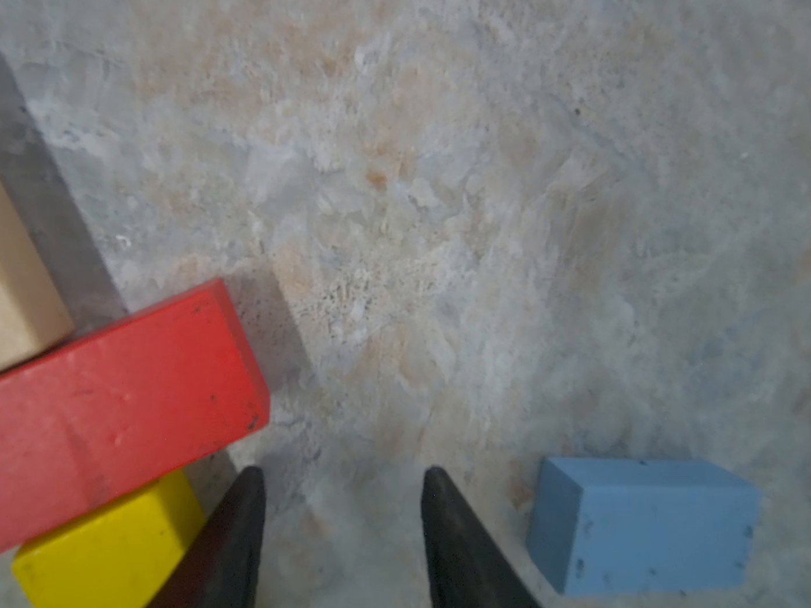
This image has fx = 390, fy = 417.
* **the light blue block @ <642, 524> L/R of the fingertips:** right
